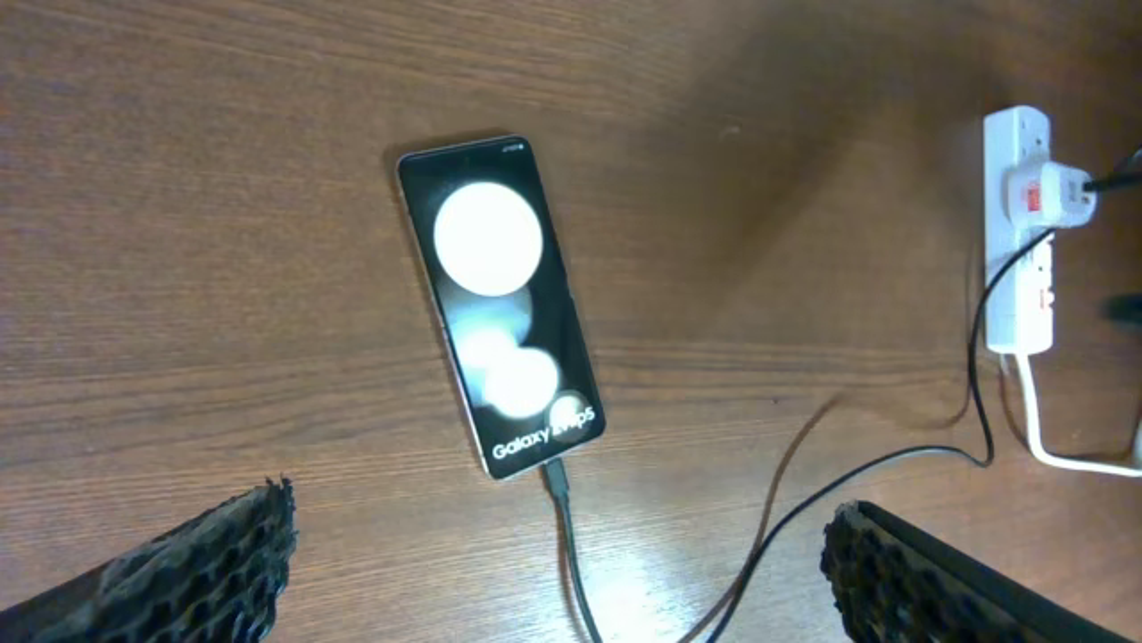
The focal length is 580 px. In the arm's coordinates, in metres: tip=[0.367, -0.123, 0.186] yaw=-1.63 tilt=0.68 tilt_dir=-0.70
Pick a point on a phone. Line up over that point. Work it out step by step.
Phone: pixel (470, 184)
Going straight down, the gripper lands at: (386, 418)
Offset right in the picture ≈ 0.034 m
Offset up in the picture ≈ 0.114 m
Picture right, in the arm's axes = (cos(yaw), sin(yaw)) = (cos(-1.63), sin(-1.63)) = (-0.059, -0.998)
Picture up, in the arm's axes = (-sin(yaw), cos(yaw)) = (0.998, -0.059)
Move = offset right · picture right + offset up · picture up = 0.034 · (-0.059, -0.998) + 0.114 · (0.998, -0.059) = (0.112, -0.041) m
Target = tip + move = (0.367, -0.123) + (0.112, -0.041) = (0.479, -0.164) m
Length of the move = √(0.112² + (-0.041)²) = 0.119 m
Lined up to begin with (within 0.02 m)? 0.119 ≥ 0.02, so no
